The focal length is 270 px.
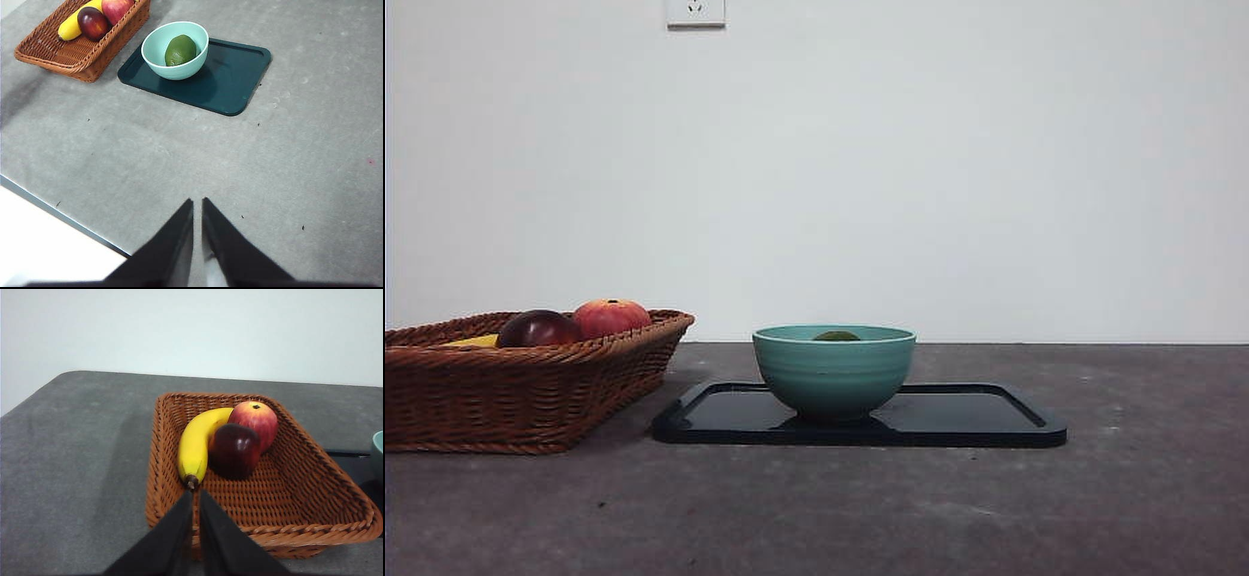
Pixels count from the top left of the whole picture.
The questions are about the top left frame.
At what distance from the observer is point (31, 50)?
55.3cm

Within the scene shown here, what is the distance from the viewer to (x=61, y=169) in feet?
1.438

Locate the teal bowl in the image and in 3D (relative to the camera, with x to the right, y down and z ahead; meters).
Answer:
[157, 58], at (-0.071, -0.151, 0.488)

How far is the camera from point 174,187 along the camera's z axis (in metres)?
0.391

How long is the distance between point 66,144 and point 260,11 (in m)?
0.471

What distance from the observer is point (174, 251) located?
0.079 meters

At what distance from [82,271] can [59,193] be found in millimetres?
128

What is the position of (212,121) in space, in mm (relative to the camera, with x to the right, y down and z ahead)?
(26, -35, 443)

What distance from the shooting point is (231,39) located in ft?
1.784

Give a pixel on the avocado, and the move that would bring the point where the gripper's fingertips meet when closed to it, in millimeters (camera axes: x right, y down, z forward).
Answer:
[180,50], offset (-28, -185, 331)

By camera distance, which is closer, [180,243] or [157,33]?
[180,243]

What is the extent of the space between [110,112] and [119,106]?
19 mm

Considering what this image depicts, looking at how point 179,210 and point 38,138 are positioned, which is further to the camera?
point 38,138

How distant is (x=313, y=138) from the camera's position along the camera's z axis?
15.64 inches

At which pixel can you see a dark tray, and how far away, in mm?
(236, 81), 477 mm

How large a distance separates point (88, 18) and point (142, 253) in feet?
1.915

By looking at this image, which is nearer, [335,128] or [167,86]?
[335,128]

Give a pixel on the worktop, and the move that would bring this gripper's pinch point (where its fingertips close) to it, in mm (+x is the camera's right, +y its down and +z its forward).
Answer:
(311, 155), offset (162, -11, 260)

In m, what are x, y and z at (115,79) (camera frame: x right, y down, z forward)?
(-0.160, -0.124, 0.533)

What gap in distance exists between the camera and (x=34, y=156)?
0.462 metres

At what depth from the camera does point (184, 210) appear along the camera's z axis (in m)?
0.108
